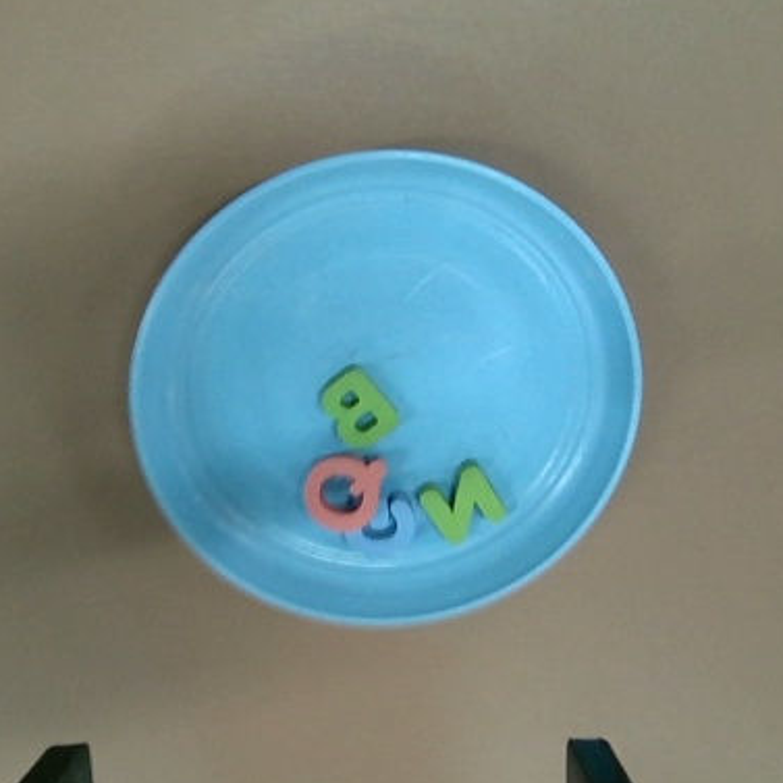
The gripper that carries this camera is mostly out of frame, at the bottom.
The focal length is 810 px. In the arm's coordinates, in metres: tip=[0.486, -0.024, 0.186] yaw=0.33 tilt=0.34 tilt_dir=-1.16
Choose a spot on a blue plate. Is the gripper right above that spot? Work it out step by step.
Blue plate: pixel (412, 266)
Where the gripper would land: (335, 416)
Gap right in the image: about 0.031 m
Gap up in the image: about 0.057 m
Image right, in the arm's axes = (cos(yaw), sin(yaw)) = (cos(0.33), sin(0.33)) = (0.946, 0.324)
Image up, in the arm's axes = (-sin(yaw), cos(yaw)) = (-0.324, 0.946)
Move = gap right * image right + gap up * image up = 0.031 * (0.946, 0.324) + 0.057 * (-0.324, 0.946) = (0.011, 0.064) m
Target = tip + move = (0.486, -0.024) + (0.011, 0.064) = (0.497, 0.040) m
Distance to move = sqrt(0.011^2 + 0.064^2) = 0.065 m
Lined up (within 0.02 m)? 0.065 >= 0.02, so no
